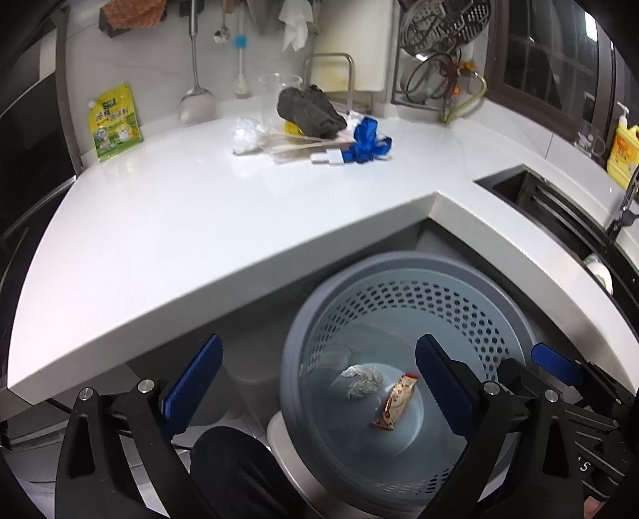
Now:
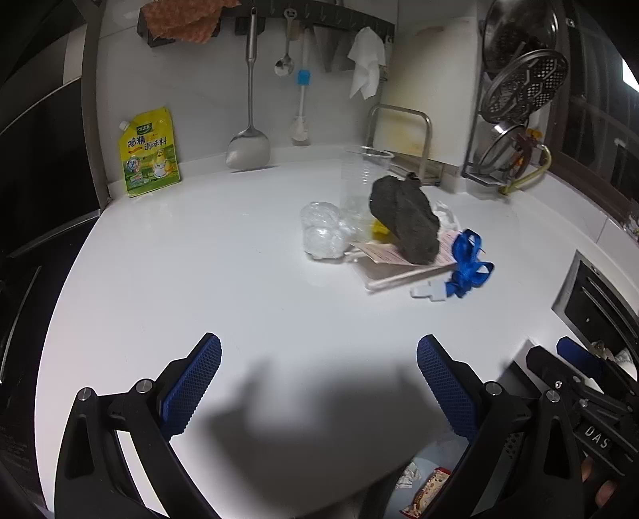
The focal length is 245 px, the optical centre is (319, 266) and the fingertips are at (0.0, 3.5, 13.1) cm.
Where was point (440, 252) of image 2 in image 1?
[342, 137]
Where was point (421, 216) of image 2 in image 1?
[314, 107]
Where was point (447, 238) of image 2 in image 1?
[352, 129]
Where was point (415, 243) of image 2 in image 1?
[307, 122]
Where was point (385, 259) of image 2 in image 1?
[288, 140]
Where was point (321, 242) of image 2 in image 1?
[239, 139]
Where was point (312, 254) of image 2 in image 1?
[235, 151]
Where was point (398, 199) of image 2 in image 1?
[295, 98]
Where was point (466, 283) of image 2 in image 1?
[363, 152]
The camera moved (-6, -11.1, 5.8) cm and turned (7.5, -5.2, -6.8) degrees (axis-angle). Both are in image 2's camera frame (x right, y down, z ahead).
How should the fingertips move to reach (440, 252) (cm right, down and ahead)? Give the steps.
Same point in image 1: (342, 137)
Lens distortion: too large to triangulate
Estimated depth ≈ 25.1 cm
Right of the camera ≈ 13.5 cm
Down from the camera ≈ -1.6 cm
Offset = (right, down, depth) − fingertips = (13.5, -1.6, 25.1) − (0.0, 3.5, 13.1) = (13.5, -5.1, 12.0) cm
Would the fingertips close on that exact spot? no
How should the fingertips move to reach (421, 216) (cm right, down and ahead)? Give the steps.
Same point in image 1: (314, 107)
Lens distortion: too large to triangulate
Estimated depth ≈ 22.3 cm
Right of the camera ≈ 10.0 cm
Down from the camera ≈ -5.0 cm
Offset = (right, down, depth) − fingertips = (10.0, -5.0, 22.3) − (0.0, 3.5, 13.1) = (10.0, -8.5, 9.2) cm
Would the fingertips close on that exact spot? no
